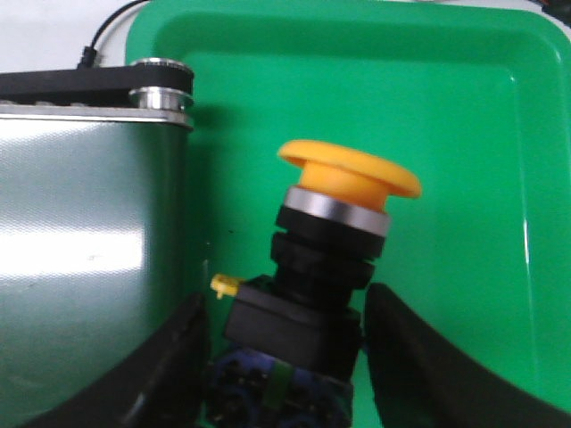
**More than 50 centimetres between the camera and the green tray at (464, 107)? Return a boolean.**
false

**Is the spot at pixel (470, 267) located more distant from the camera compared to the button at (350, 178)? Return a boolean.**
true

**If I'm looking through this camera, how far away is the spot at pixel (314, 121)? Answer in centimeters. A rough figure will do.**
26 centimetres

